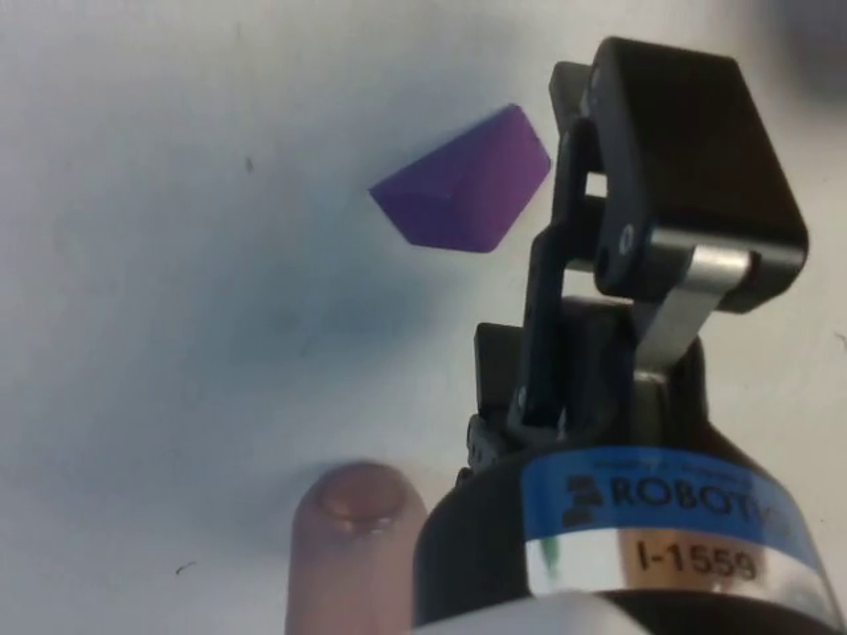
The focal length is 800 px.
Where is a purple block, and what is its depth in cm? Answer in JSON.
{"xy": [459, 197], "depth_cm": 24.9}
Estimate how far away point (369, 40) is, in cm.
24.4
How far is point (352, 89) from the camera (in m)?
0.254
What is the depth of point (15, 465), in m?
0.359
